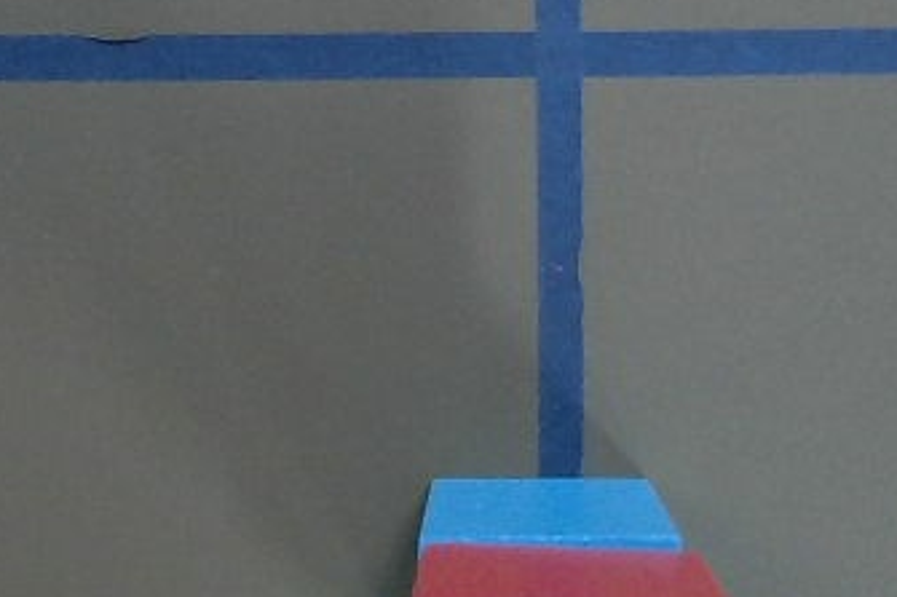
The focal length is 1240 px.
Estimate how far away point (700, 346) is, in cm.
27.2
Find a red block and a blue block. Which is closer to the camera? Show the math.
Red block: pixel (459, 579), depth ≈ 20.2 cm
Blue block: pixel (477, 512), depth ≈ 24.3 cm
Depths: 20.2 < 24.3
Answer: red block
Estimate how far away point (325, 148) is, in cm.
27.0
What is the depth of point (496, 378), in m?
0.272
